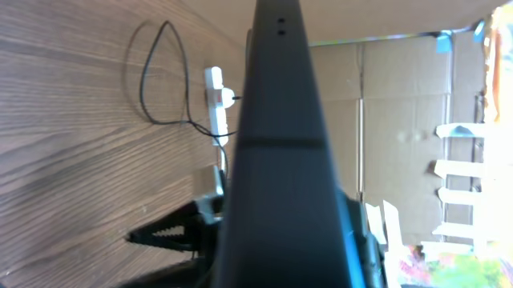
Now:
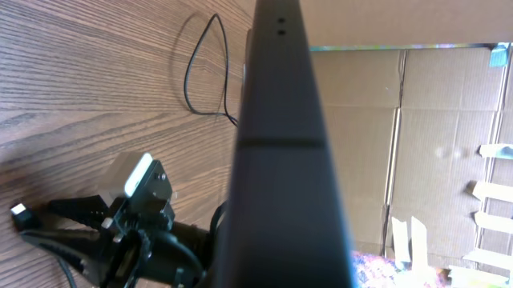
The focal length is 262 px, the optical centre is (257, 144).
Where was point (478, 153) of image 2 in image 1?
[435, 134]
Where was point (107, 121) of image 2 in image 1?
[57, 142]
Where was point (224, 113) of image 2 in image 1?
[187, 120]
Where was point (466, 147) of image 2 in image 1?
[425, 130]
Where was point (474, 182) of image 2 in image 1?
[434, 162]
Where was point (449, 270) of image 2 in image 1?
[421, 246]
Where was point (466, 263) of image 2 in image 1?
[435, 238]
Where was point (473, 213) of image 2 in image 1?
[436, 190]
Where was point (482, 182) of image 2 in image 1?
[442, 160]
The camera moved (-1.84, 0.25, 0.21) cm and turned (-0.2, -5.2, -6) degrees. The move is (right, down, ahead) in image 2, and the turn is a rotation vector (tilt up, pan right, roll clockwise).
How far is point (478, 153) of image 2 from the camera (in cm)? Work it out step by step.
Same point in image 1: (435, 134)
Lens distortion: small
Corrected for the turn = (435, 134) rotated by (0.2, 5.2, 6) degrees = (472, 154)
Disparity in x = 472 − 478 = -6 px, too small to triangulate
Depth by eye ≈ 90.0 cm
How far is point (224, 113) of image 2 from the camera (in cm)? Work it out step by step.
Same point in image 1: (187, 120)
Lens distortion: small
Corrected for the turn = (187, 120) rotated by (0.2, 5.2, 6) degrees = (215, 114)
Disparity in x = 215 − 224 = -9 px, too small to triangulate
Depth by eye ≈ 58.5 cm
